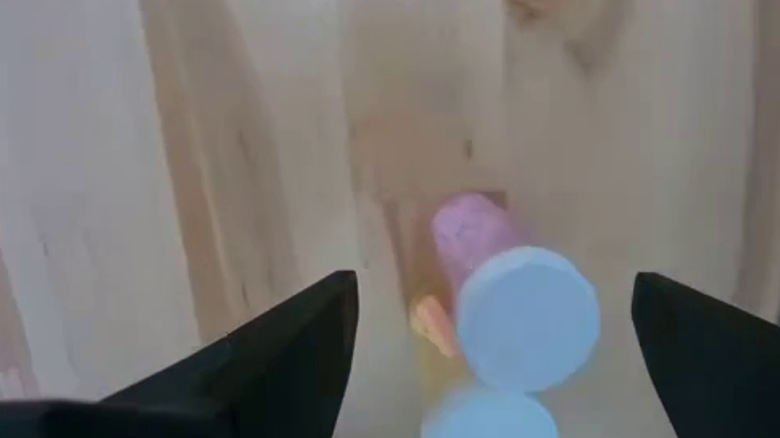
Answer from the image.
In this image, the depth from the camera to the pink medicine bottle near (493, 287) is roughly 0.09 meters.
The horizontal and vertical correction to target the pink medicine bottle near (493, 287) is 0.00 meters to the left and 0.01 meters up.
